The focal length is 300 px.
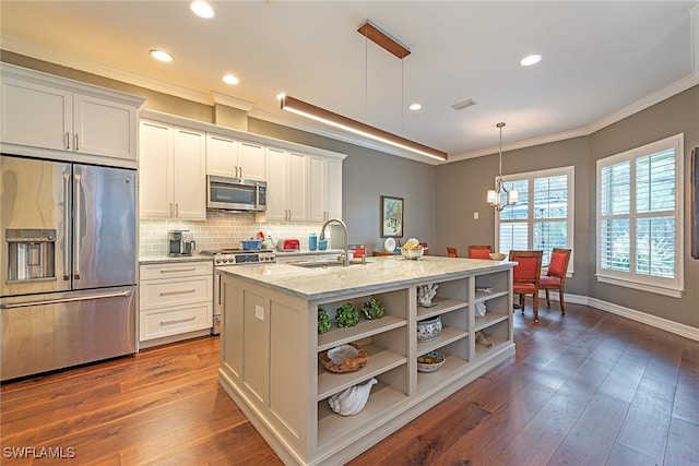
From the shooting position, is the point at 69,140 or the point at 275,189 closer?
the point at 69,140

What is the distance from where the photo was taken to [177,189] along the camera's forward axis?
3.46m

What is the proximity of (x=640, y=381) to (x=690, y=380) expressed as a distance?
0.41m

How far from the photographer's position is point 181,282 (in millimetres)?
3236

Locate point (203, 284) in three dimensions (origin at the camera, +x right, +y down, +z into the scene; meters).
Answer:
(-1.65, 0.58, 3.38)

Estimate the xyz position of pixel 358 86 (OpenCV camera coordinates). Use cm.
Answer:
(11, -177, 360)

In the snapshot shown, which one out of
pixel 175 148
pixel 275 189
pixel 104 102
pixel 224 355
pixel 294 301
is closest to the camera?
pixel 294 301

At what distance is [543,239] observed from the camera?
17.9 ft

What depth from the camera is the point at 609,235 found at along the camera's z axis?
4.55 meters

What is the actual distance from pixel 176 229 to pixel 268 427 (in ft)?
9.29

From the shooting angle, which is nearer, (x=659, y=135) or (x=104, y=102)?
(x=104, y=102)

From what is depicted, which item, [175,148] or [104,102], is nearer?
[104,102]

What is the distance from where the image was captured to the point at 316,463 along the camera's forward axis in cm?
145

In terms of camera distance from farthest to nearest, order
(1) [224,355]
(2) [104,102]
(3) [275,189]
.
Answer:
(3) [275,189] > (2) [104,102] > (1) [224,355]

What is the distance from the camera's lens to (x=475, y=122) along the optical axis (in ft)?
15.5

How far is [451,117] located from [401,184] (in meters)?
2.01

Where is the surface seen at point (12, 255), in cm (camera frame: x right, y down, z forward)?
(-267, 18, 236)

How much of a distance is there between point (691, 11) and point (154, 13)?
422 cm

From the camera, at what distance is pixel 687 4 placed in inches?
89.2

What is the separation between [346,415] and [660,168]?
479 cm

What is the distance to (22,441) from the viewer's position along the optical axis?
1.71 metres

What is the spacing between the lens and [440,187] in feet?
23.2

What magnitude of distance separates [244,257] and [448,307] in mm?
2404
